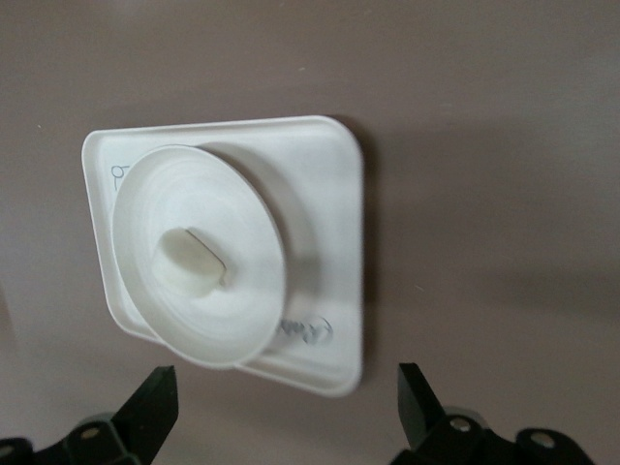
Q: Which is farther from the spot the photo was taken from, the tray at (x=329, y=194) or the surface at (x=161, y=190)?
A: surface at (x=161, y=190)
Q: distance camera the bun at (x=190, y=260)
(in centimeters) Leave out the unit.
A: 33.8
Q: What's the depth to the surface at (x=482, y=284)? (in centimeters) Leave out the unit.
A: 24.3
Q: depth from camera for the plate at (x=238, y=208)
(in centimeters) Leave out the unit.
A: 31.1
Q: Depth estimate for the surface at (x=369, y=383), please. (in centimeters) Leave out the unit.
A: 30.3
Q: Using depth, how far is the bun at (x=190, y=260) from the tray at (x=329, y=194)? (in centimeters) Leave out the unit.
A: 14.8
